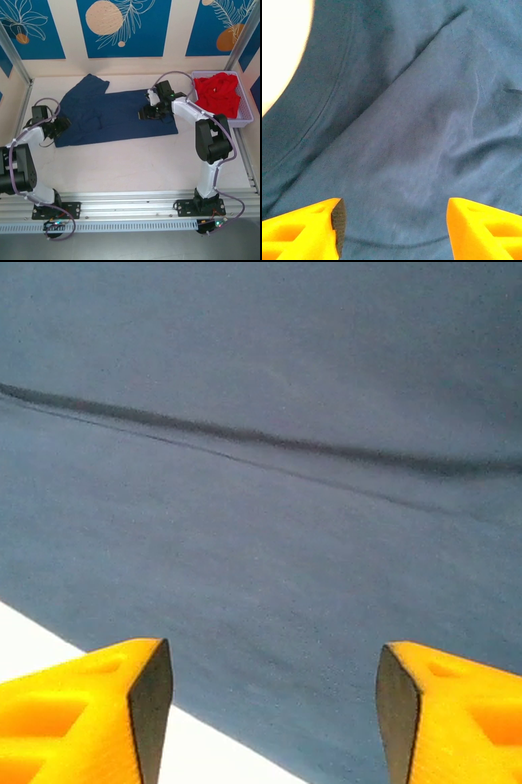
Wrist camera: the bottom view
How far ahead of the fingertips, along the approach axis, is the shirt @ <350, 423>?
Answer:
8.6 centimetres
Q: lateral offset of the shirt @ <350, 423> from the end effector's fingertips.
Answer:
right 2.4 centimetres
